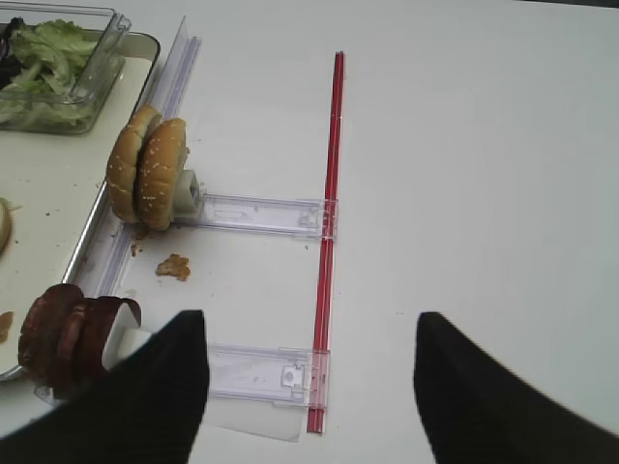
Estimate the camera's range to the brown crumb seen at (173, 266). A rough figure will do. Around 37cm.
Quick one: the spot at (310, 289) nearer the lens than the meat patties seen at (67, 333)? No.
Estimate the camera's range to the spot at (145, 394). A rough figure will do. Around 8cm.
camera to the spot at (585, 431) longer than camera to the spot at (174, 449)? No.
Distance from camera to the spot at (435, 103) minus distance to the spot at (589, 363): what is it? A rough figure will do. Around 15cm.
Give the 3D distance separating the brown crumb seen at (173, 266) and the meat patties seen at (67, 333). A rough figure will do. Around 10cm.
Give the depth of the spot at (193, 235) relative to the camera. A rough figure will do. Around 39cm.
